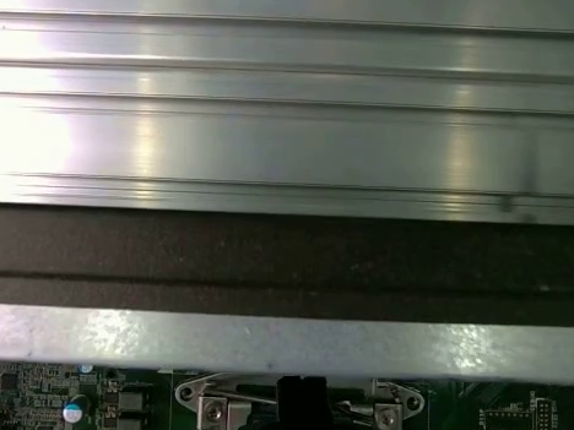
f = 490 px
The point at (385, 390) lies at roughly 0.204 m from the camera.
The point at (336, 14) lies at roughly 0.234 m from the camera.
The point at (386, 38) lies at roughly 0.236 m from the camera.
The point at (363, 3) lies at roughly 0.234 m from the camera.
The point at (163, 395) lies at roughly 0.203 m from the camera.
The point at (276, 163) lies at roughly 0.243 m from the camera.
